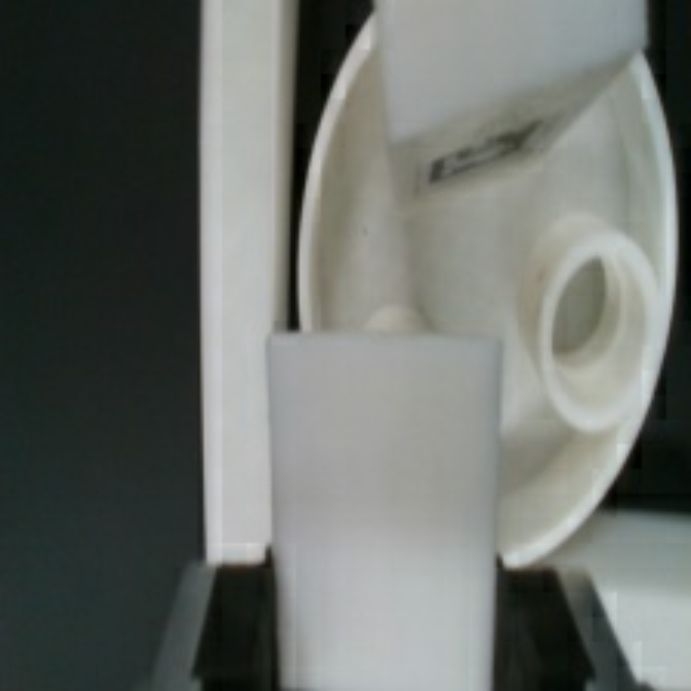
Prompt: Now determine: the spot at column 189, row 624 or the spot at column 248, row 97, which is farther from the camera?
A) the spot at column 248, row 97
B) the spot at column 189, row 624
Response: A

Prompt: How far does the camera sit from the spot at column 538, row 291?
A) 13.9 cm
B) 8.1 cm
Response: A

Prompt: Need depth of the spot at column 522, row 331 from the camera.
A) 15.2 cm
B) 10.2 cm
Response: A

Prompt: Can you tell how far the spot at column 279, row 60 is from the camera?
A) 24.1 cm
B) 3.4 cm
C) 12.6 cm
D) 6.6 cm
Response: C

